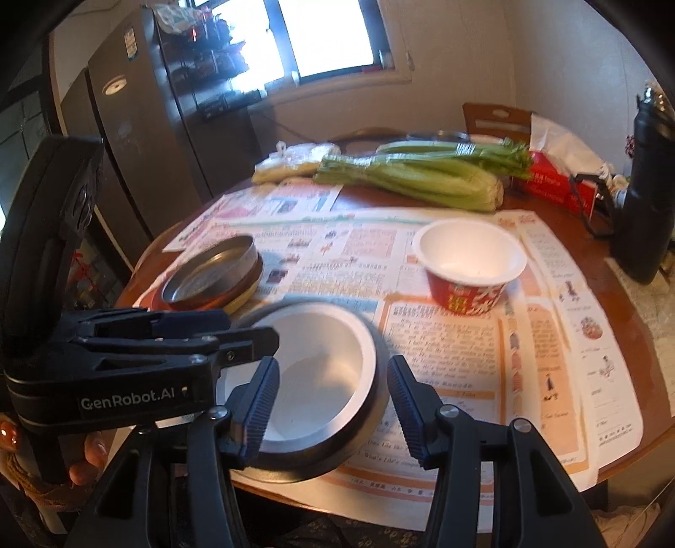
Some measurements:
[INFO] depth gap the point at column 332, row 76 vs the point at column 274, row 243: 666mm
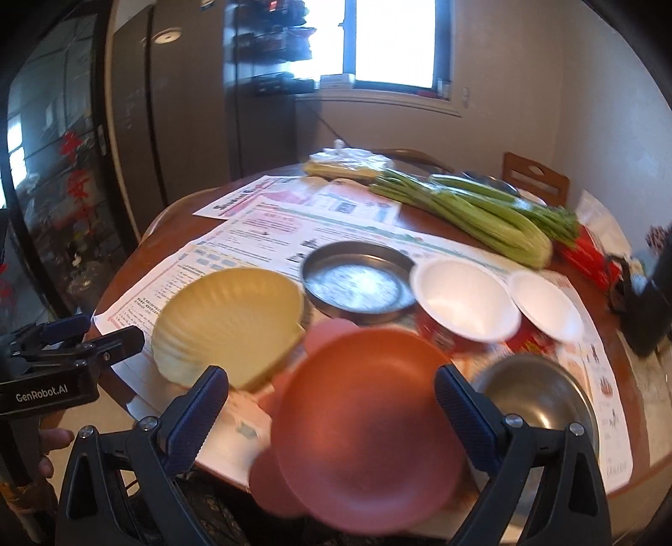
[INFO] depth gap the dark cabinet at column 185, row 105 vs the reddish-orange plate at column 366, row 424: 537mm
